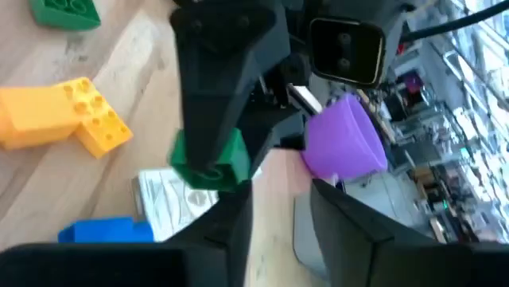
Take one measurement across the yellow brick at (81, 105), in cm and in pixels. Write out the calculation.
Real size ≈ 6.2 cm
Edge pixels: (63, 83), (114, 147)
Size in pixels = √((114 − 63)² + (147 − 83)²) = 82 px
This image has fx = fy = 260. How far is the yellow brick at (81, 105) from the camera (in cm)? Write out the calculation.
Depth = focal length × real size ÷ size in pixels = 260 × 6.2 ÷ 82 = 19.7 cm
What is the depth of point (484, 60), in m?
3.734
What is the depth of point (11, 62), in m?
0.198
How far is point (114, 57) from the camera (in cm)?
27.6
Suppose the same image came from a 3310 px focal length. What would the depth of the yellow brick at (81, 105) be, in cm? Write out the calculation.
Depth = focal length × real size ÷ size in pixels = 3310 × 6.2 ÷ 82 = 250.3 cm
